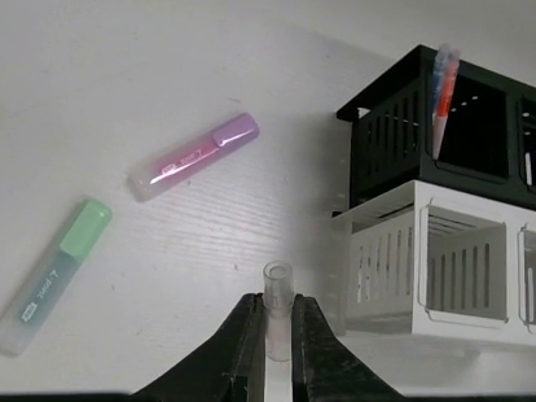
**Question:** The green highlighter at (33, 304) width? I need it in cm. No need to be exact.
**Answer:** 3

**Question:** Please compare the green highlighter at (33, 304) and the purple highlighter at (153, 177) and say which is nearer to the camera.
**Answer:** green highlighter

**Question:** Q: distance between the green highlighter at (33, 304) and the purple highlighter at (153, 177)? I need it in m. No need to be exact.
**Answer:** 0.13

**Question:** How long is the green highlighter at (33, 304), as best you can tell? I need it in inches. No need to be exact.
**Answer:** 5

